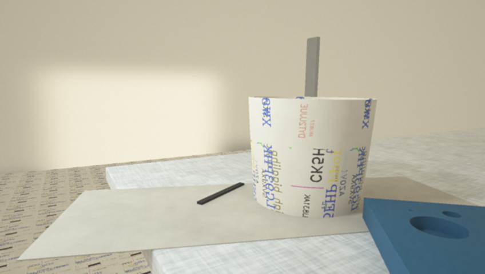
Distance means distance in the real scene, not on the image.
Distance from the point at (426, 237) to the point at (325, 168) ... 13 centimeters
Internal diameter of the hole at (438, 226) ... 5 centimeters
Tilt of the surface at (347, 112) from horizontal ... 87°
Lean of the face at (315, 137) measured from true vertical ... 4°
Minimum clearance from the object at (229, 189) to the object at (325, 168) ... 3 centimeters
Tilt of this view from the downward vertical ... 81°
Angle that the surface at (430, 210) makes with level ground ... 0°
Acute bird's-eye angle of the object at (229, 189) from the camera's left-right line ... 58°
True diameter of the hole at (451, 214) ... 2 centimeters
